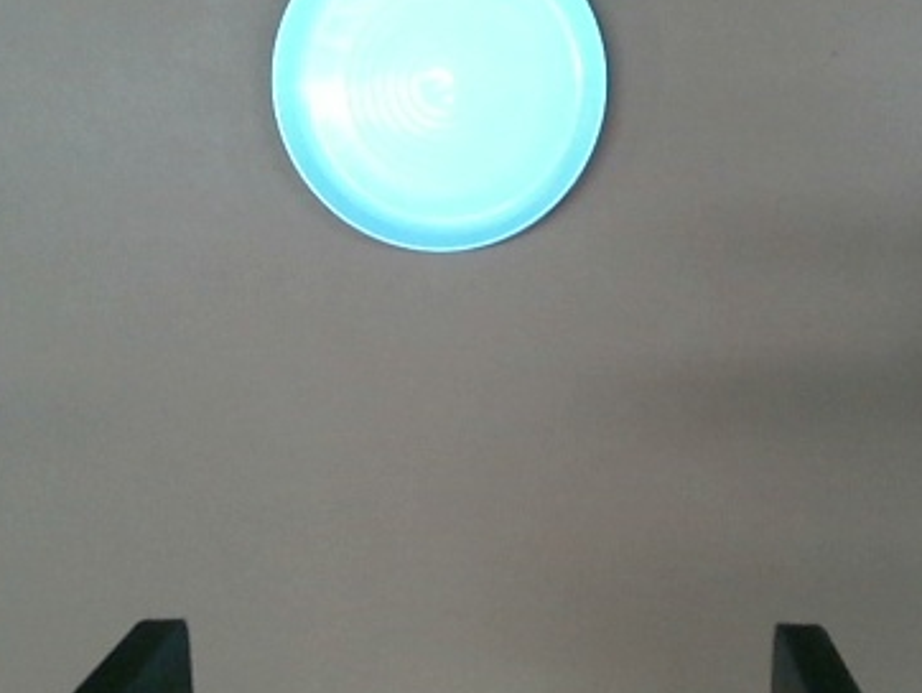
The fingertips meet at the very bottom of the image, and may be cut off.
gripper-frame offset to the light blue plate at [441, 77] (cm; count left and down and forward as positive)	4.8, -15.6, 40.9
